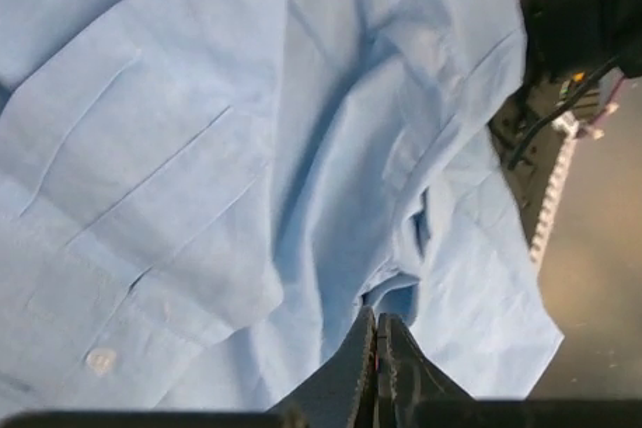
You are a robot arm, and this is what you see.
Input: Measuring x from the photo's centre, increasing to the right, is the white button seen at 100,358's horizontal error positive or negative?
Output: Negative
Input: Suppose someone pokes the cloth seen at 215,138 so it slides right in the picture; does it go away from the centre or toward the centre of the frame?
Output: Toward the centre
